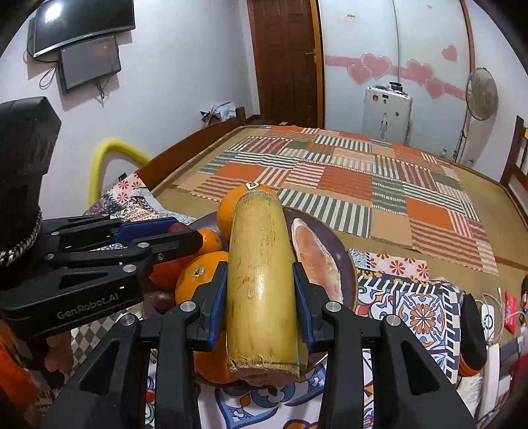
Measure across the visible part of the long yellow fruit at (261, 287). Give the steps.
Physical size: about 3.1 cm
Edges: (227, 289), (294, 286)
Size in the image = sqrt((294 - 227)^2 + (289 - 286)^2) = 67 px
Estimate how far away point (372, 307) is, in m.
0.152
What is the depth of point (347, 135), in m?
0.971
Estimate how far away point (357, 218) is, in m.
0.504
